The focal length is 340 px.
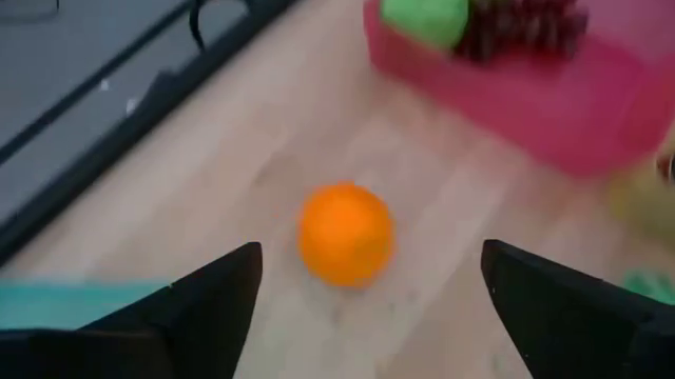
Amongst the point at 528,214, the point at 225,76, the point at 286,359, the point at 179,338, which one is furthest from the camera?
the point at 225,76

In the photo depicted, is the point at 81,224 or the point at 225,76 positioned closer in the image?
the point at 81,224

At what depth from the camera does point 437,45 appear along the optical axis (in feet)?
0.964

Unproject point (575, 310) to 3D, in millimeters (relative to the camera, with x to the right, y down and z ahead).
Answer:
(48, 24, 69)

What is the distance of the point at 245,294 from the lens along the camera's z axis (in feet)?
0.300

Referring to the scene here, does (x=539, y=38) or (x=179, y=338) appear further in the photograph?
(x=539, y=38)

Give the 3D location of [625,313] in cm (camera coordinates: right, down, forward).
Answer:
(5.1, 2.1, 6.0)

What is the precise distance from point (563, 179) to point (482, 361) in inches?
6.88

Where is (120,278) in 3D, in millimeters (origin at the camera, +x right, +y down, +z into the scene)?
(-185, 72, 286)

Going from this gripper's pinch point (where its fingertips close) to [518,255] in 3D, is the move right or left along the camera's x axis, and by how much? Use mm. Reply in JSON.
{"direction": "right", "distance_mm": 37}

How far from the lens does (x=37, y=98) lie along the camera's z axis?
4.745 feet

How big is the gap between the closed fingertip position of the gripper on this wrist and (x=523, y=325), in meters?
0.046

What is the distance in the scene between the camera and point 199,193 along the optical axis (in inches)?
12.23

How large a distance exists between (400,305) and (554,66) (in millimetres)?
288

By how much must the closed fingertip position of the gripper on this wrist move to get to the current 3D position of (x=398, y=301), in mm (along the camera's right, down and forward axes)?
(36, 68, 163)

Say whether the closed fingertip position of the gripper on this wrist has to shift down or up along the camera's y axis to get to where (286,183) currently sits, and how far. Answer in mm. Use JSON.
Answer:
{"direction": "up", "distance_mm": 28}

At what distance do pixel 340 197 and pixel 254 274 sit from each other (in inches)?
5.66

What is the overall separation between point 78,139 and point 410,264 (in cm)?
158.5

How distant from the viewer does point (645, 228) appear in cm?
27.6

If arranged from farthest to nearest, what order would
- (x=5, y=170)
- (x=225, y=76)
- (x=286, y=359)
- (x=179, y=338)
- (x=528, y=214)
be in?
(x=5, y=170)
(x=225, y=76)
(x=528, y=214)
(x=286, y=359)
(x=179, y=338)

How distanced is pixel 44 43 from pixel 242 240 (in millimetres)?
1929

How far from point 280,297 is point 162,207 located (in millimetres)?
136

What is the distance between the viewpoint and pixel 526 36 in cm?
32.4

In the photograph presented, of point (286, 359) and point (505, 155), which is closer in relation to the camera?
point (286, 359)

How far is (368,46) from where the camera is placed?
340 millimetres

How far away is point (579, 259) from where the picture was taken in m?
0.279

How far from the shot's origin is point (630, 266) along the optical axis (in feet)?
0.903
